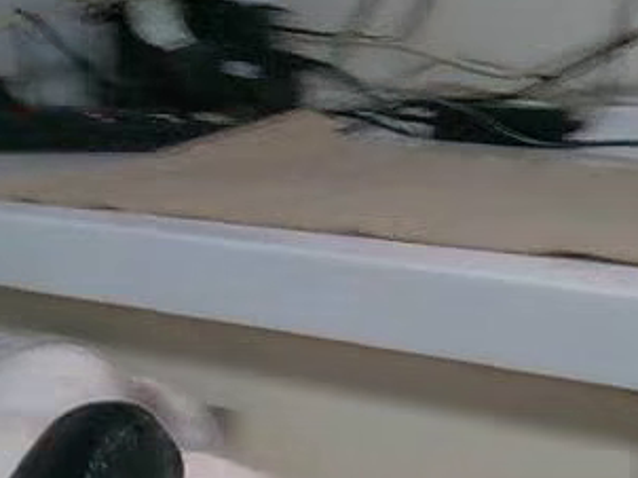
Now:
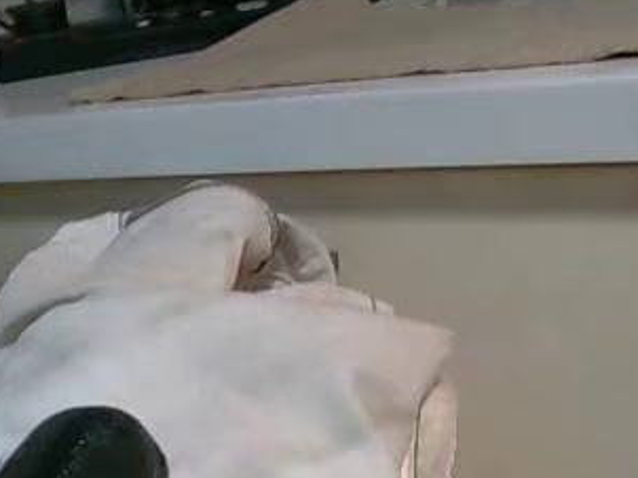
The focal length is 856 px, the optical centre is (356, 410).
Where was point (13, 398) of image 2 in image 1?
out of view
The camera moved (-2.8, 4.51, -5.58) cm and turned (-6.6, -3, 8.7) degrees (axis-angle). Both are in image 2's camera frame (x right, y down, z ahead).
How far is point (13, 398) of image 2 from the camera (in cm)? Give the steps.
Match in image 1: out of view, so can't triangulate
Estimated depth ≈ 23.0 cm
